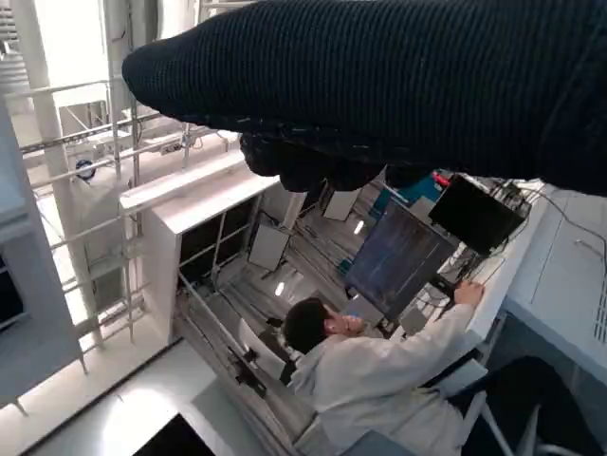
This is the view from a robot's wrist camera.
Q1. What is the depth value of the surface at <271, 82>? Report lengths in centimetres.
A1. 6.5 cm.

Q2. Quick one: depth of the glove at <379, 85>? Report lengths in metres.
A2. 0.057 m.

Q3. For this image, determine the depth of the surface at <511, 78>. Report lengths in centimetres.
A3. 5.0 cm.

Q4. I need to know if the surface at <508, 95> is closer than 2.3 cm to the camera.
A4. No.

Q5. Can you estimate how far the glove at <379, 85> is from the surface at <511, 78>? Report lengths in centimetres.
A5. 1.8 cm.

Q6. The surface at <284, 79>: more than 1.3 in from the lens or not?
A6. Yes.

